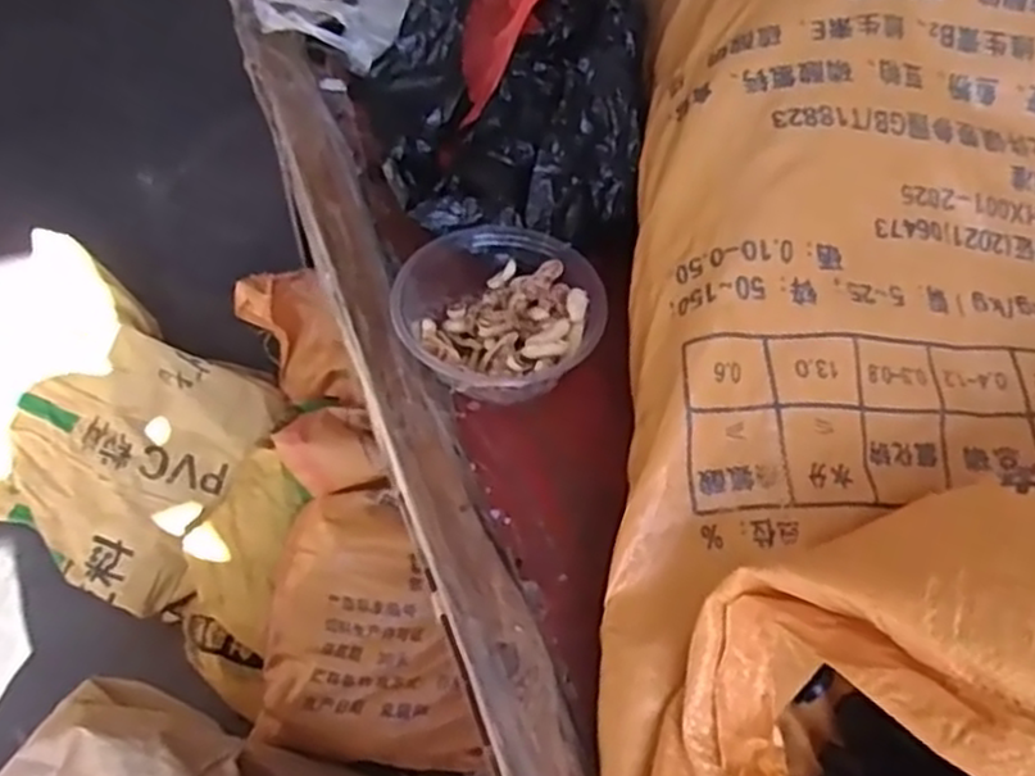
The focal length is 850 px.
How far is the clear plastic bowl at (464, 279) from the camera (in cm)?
57.3
